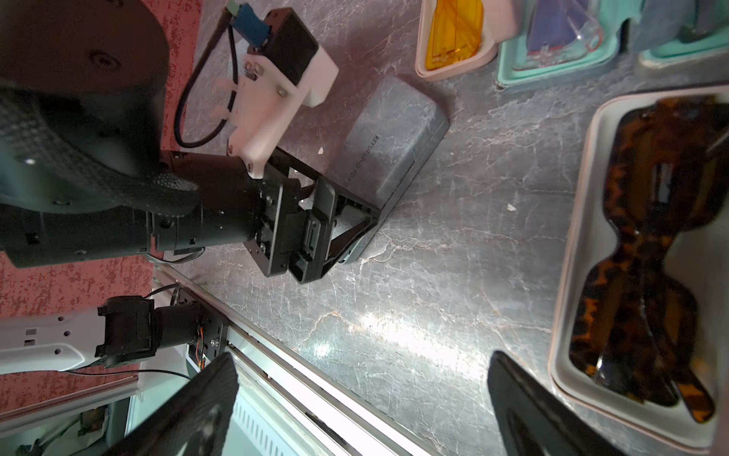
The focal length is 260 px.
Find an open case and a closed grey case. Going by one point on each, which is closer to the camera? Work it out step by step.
Open case: at (583, 252), depth: about 16.4 cm
Closed grey case: at (395, 138), depth: about 21.5 cm
Compare the depths: 16.4 < 21.5
Closer: open case
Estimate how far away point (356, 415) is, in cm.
25.4
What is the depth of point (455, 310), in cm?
20.7
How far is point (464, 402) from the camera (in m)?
0.196
